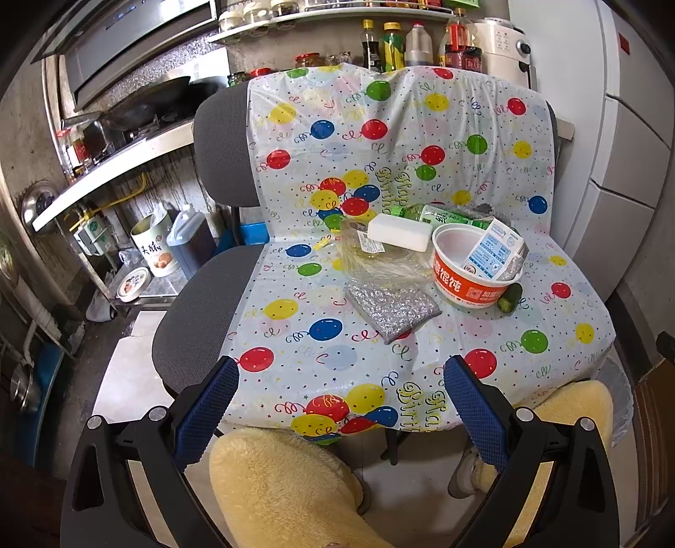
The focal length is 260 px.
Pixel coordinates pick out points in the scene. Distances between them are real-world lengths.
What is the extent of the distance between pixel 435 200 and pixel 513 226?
20.7cm

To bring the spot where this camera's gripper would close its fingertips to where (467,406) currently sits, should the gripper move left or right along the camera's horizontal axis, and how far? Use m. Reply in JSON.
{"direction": "right", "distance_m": 0.050}

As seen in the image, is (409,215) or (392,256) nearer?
(392,256)

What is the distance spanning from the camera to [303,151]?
435mm

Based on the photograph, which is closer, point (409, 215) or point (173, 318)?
point (173, 318)

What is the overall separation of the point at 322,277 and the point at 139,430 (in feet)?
1.29

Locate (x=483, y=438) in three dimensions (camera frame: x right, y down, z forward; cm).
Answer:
(4.9, 5.2, 6.8)

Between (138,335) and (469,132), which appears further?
(138,335)

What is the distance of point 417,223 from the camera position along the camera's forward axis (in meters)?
0.43

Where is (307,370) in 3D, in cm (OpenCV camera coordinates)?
(-4.1, 10.4, 31.0)

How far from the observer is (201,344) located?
1.150ft

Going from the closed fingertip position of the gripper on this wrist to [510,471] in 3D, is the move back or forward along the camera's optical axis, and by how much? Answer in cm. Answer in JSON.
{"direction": "back", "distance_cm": 8.8}

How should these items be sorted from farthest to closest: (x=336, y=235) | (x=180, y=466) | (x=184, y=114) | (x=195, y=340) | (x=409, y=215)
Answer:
(x=184, y=114), (x=336, y=235), (x=409, y=215), (x=195, y=340), (x=180, y=466)

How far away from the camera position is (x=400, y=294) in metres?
0.36

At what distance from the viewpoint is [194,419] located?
7.0 centimetres

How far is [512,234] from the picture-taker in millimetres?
304

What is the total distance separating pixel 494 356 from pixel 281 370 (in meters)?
0.28

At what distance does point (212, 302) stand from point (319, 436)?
28.5cm

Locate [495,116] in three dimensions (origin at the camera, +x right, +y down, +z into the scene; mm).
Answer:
(321, -352, 377)

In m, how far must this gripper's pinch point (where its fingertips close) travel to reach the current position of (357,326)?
0.22

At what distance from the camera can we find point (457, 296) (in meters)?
0.33

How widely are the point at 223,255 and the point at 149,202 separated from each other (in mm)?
947

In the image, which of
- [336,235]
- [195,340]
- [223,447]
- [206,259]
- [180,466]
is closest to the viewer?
[180,466]

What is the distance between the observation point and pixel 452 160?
43.6cm

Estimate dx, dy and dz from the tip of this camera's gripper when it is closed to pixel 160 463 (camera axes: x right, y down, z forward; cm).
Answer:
(-4.8, 1.2, -8.6)

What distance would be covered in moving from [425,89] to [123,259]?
65.08 inches

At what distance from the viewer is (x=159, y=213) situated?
3.232ft
